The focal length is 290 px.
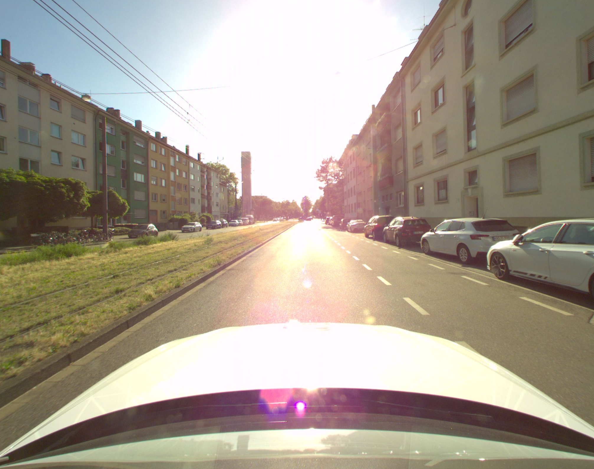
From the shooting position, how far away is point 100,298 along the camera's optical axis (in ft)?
19.2

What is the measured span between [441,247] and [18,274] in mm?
13704

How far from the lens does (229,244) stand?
16981mm

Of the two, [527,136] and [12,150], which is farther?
[12,150]

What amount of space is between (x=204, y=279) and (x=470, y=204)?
14882mm

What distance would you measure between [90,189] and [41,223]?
1127 cm

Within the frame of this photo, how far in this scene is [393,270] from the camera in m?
8.71

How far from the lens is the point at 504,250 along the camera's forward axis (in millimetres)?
6713

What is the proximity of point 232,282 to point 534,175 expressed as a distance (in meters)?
12.3

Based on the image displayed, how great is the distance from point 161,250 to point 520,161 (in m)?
17.2

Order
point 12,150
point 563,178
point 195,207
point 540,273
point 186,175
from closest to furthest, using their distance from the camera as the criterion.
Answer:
point 540,273
point 563,178
point 12,150
point 186,175
point 195,207

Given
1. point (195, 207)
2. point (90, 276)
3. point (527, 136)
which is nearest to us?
point (90, 276)

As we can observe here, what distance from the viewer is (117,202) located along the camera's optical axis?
98.6 ft

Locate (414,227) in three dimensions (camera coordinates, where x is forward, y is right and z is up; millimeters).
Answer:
(14429, 5977, 356)

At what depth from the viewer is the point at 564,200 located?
969 centimetres

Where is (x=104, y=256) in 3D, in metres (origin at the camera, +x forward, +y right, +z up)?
(12.69, -8.34, -0.92)

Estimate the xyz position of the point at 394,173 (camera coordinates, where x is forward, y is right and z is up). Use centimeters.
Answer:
(2797, 974, 603)

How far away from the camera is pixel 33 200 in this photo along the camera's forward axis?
20.7m

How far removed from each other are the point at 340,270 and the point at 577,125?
912cm

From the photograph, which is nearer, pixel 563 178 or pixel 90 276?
pixel 90 276

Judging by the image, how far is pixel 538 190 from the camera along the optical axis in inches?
422

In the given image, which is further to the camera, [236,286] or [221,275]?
[221,275]

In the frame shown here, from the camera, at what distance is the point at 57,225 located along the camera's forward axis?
30.3 metres
